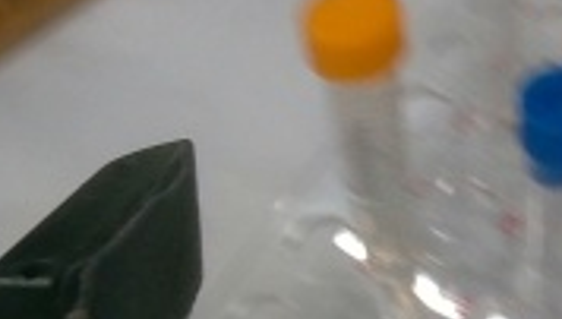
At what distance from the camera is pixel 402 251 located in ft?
0.522

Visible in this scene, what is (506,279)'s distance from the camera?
5.82 inches

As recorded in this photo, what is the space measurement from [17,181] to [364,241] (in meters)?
0.184

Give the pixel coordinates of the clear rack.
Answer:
(430, 301)

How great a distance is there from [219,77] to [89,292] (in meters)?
0.250

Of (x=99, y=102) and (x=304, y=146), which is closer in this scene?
(x=304, y=146)

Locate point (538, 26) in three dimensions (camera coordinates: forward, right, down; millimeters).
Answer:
(192, 75, -39)

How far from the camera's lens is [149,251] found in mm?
79

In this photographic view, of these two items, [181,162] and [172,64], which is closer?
[181,162]

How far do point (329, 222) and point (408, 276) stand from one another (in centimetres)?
2.5

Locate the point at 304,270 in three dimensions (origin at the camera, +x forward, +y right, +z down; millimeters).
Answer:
(163, 6, 26)

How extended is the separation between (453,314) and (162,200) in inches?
3.44

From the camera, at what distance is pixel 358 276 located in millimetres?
158

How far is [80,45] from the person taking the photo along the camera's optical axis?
0.347 meters

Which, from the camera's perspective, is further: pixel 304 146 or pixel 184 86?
pixel 184 86

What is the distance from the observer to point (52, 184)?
29.3 cm

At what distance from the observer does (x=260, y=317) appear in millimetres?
157

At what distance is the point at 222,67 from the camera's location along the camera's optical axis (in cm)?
31.6
